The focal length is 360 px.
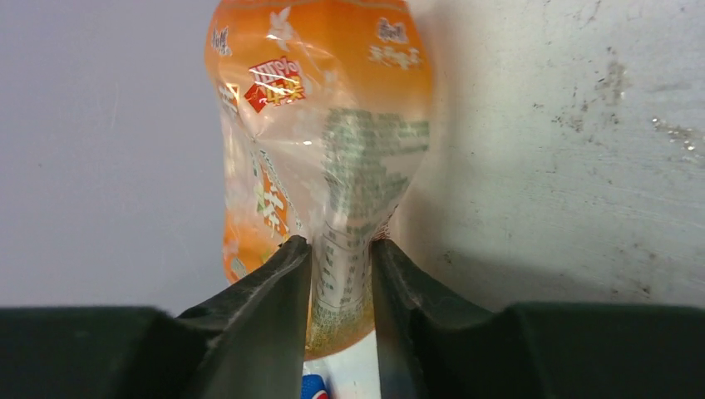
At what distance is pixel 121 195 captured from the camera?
0.376 meters

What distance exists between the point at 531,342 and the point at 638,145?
0.060 metres

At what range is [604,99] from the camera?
7.4 cm

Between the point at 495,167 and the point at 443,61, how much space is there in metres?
0.041

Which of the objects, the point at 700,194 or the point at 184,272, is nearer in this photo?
the point at 700,194

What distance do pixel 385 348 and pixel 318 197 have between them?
0.050 meters

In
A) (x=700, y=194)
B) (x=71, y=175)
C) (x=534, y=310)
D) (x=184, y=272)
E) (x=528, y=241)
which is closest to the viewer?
(x=534, y=310)

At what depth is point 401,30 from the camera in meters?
0.106

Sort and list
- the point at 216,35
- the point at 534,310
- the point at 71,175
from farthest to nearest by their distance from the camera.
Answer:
the point at 71,175 > the point at 216,35 > the point at 534,310

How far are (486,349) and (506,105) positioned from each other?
0.260ft

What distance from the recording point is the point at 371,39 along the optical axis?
0.101 meters

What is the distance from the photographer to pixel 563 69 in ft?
0.269

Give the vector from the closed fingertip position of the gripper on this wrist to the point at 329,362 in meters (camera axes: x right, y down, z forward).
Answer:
(-0.013, 0.108, 0.128)

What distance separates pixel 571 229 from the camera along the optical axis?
84mm

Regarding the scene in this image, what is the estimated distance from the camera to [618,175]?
0.242 ft

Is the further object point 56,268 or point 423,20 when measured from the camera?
point 56,268

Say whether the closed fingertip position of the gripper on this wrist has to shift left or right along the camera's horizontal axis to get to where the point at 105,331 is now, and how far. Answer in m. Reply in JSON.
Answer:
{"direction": "left", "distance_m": 0.019}

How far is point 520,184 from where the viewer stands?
97 millimetres

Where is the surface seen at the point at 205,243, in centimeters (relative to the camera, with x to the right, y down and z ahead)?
(-16.8, 5.2, 42.0)

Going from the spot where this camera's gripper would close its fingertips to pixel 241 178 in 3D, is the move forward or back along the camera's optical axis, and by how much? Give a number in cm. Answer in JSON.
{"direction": "forward", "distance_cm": 2.2}

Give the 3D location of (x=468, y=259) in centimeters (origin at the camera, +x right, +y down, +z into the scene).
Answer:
(3.9, 2.0, 11.9)

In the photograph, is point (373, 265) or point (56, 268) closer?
point (373, 265)

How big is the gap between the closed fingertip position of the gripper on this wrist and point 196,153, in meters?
0.308

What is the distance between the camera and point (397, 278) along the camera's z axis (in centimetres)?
9.6

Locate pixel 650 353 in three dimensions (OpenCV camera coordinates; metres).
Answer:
(0.026, 0.013, 0.031)

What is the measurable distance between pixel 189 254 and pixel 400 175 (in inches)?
14.46

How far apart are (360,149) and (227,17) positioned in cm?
6.5
